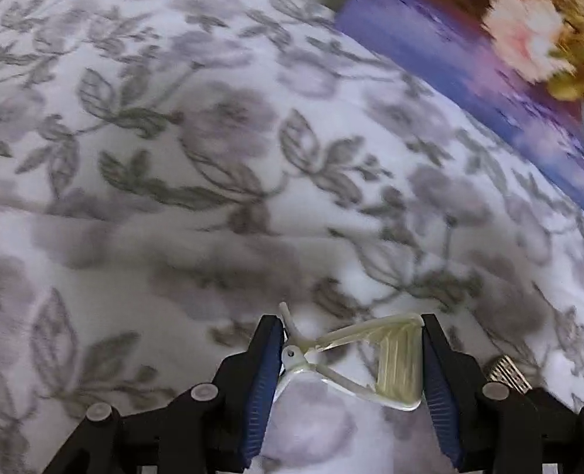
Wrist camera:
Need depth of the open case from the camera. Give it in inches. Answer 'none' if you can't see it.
none
Please report the distance between the lens and the point at column 79, row 130. Give it in inches.
7.5
What's the camera depth reading for the cream plastic hair clip? Give it in inches. Answer 'none' if you can't see it.
4.8
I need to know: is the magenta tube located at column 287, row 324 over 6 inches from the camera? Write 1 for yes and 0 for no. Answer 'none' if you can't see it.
none
At which pixel can you see a floral bedspread, and how far away, in inches? Answer 'none' if you can't see it.
column 171, row 181, 7.5 inches
Looking at this photo, what's the depth of the point at column 514, row 360? Give it in inches.
7.1
